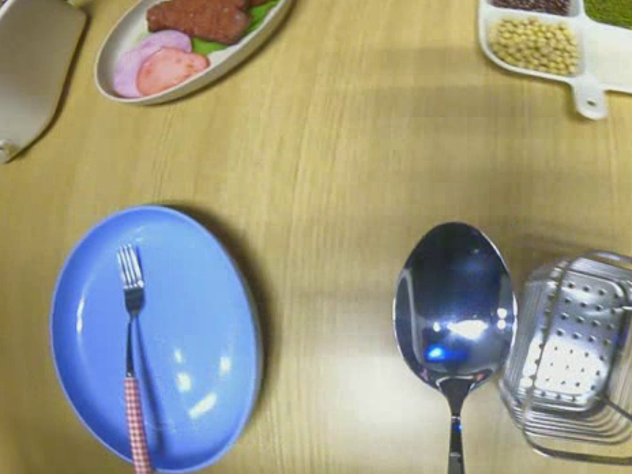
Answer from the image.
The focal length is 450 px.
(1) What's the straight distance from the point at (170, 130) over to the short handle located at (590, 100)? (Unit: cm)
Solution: roughly 32.3 cm
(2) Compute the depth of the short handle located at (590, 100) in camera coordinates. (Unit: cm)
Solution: Depth: 25.0 cm.
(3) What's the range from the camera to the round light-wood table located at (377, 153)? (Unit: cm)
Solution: Estimated at 30.1 cm.
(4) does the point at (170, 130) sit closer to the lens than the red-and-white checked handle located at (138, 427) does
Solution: no
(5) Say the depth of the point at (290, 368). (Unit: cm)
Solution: It's about 29.4 cm away.
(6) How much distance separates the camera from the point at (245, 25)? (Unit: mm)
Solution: The point at (245, 25) sits about 344 mm away.
